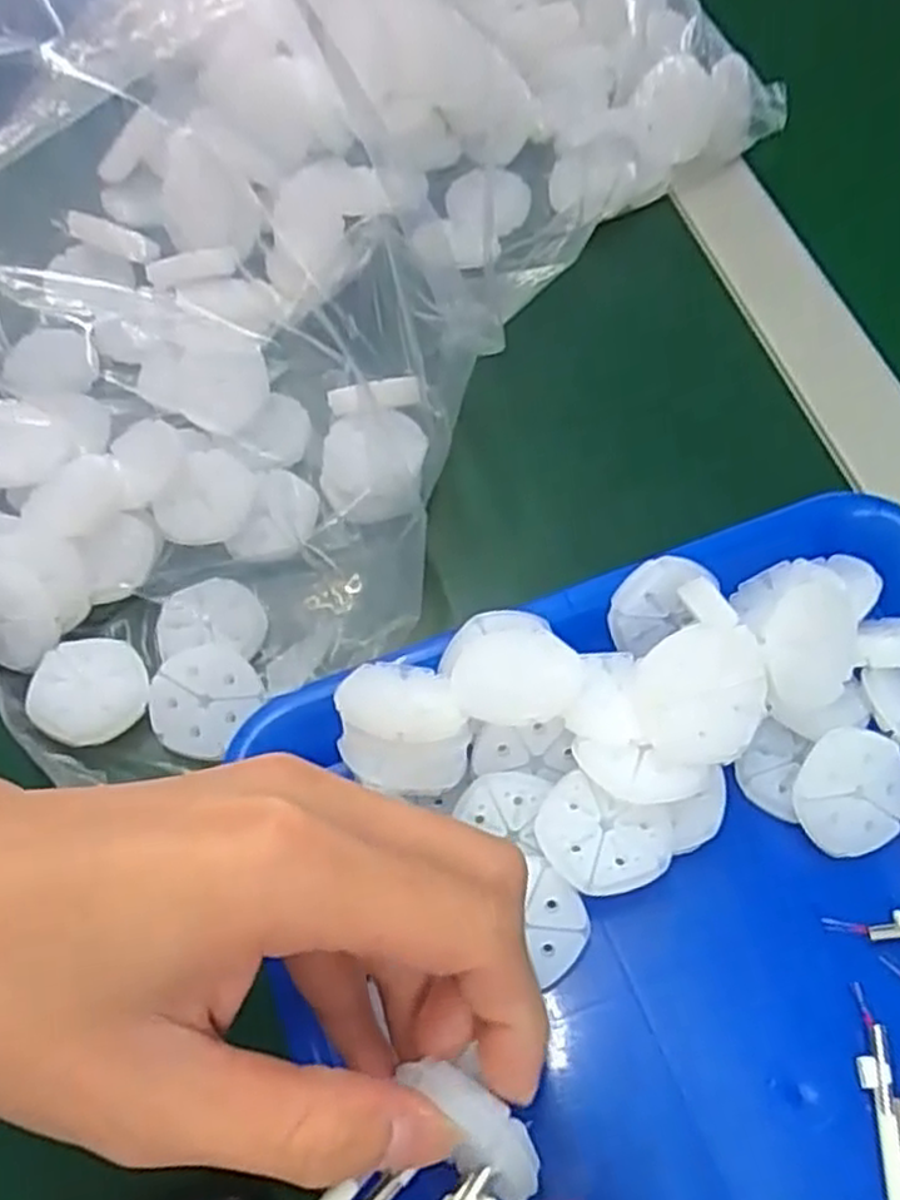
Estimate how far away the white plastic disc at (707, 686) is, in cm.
25.5
